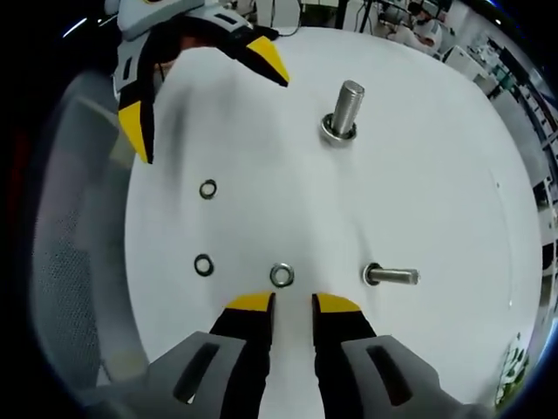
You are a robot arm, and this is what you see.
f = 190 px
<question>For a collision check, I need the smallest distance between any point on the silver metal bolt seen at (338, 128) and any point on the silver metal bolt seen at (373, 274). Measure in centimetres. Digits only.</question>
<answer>10.5</answer>
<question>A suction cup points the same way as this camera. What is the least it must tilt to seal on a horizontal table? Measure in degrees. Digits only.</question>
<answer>17</answer>
